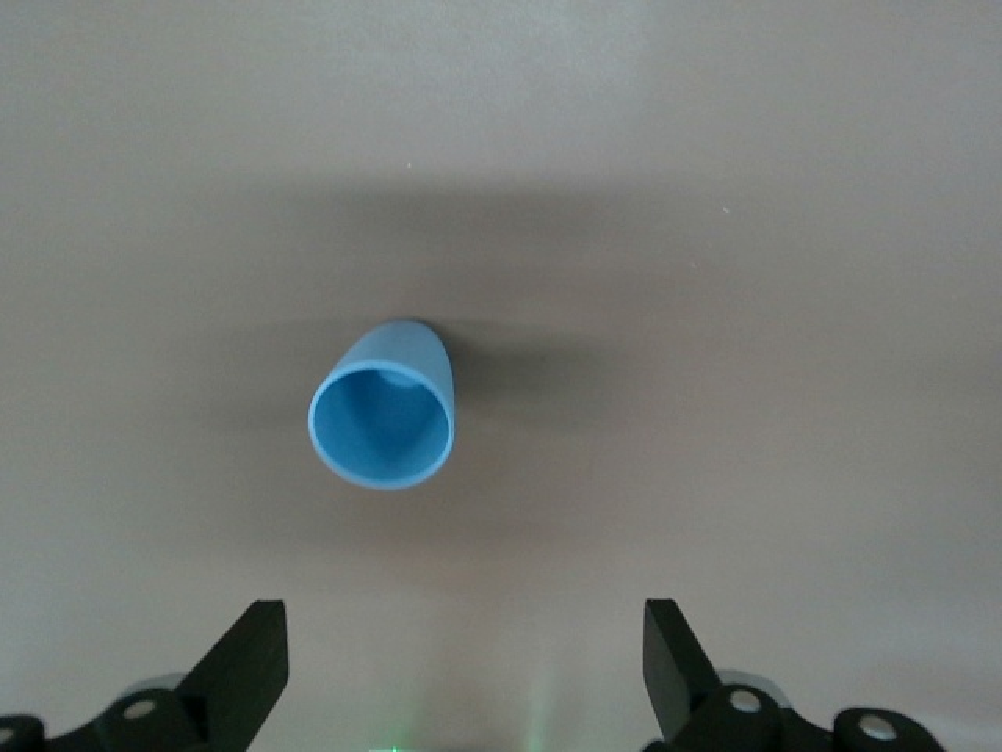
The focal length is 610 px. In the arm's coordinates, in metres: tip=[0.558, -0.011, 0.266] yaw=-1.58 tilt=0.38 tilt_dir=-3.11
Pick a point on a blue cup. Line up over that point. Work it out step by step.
Blue cup: pixel (384, 406)
Going straight down, the gripper lands at: (481, 292)
Offset right in the picture ≈ -0.069 m
Offset up in the picture ≈ -0.074 m
Picture right, in the arm's axes = (cos(yaw), sin(yaw)) = (cos(-1.58), sin(-1.58)) = (-0.009, -1.000)
Picture up, in the arm's axes = (-sin(yaw), cos(yaw)) = (1.000, -0.009)
Move = offset right × picture right + offset up × picture up = -0.069 × (-0.009, -1.000) + (-0.074) × (1.000, -0.009) = (-0.073, 0.070) m
Goal = tip + move = (0.558, -0.011) + (-0.073, 0.070) = (0.485, 0.059) m
Length of the move = √((-0.073)² + 0.070²) = 0.101 m
Lined up to begin with (within 0.02 m)? 0.101 ≥ 0.02, so no
